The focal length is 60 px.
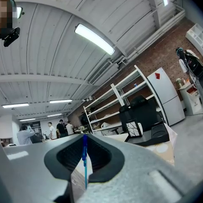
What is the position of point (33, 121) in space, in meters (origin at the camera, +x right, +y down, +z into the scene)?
(-5.678, 1.764, 3.488)

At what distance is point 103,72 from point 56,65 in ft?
5.713

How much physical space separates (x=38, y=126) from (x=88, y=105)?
5048mm

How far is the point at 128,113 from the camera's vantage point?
5.438 feet

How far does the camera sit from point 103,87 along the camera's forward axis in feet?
10.997

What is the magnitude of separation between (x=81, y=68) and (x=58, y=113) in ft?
14.142

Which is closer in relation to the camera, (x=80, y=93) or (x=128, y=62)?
(x=128, y=62)

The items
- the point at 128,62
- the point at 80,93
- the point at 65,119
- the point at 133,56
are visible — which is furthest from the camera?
the point at 65,119

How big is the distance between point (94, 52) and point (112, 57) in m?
0.833

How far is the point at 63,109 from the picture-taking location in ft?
15.682

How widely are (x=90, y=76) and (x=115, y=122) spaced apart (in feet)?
7.875

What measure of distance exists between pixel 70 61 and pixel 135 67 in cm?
198.1

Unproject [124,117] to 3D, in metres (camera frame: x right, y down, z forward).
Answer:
(0.635, 0.444, 1.755)

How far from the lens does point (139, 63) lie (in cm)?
222.1

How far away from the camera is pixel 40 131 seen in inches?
143.35

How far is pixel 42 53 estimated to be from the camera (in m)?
0.926

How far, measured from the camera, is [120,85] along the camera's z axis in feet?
7.679

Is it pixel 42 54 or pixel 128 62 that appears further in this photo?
pixel 128 62

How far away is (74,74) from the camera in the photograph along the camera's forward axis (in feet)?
7.351

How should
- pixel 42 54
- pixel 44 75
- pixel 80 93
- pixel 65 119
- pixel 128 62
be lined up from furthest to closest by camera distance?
pixel 65 119
pixel 80 93
pixel 128 62
pixel 44 75
pixel 42 54

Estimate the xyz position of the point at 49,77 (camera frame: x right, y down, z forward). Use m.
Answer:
(-1.668, -0.840, 1.609)

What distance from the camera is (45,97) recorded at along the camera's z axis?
2434mm

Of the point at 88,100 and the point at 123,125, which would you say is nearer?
the point at 123,125
